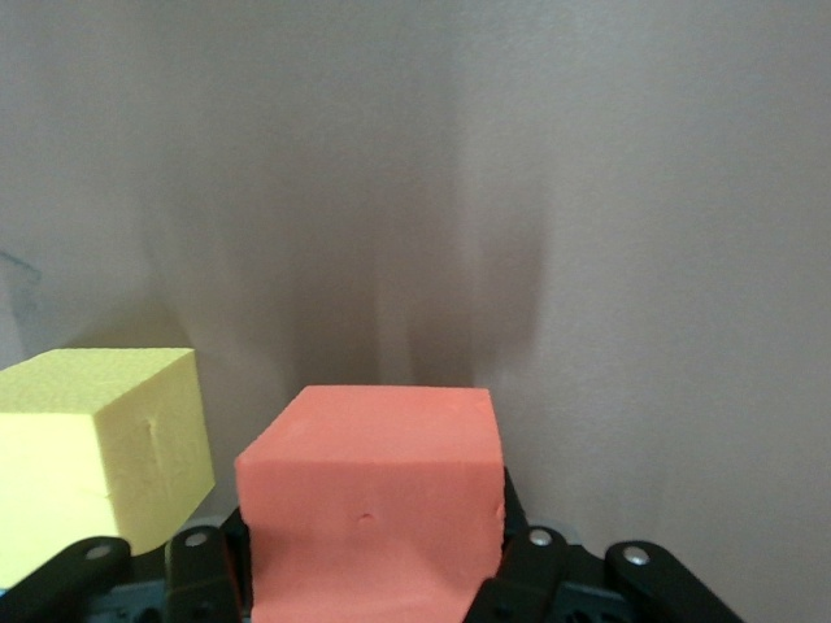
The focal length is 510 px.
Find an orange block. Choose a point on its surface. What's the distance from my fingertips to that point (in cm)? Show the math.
Where the fingertips would meet: at (388, 507), depth ≈ 16.4 cm
Orange block: at (370, 487), depth ≈ 11.2 cm
Ahead = object depth - fingertip depth = 11.2 - 16.4 = -5.2 cm
Right of the fingertips ≈ -0.1 cm
Down from the fingertips ≈ -2.4 cm
Straight-line distance = √(ahead² + right² + down²) = √((-5.2)² + (-0.1)² + (-2.4)²) = 5.7 cm
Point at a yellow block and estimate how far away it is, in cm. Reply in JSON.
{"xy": [105, 453], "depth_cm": 14.8}
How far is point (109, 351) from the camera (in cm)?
19.9
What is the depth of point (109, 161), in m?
0.182
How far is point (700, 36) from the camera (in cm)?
16.0
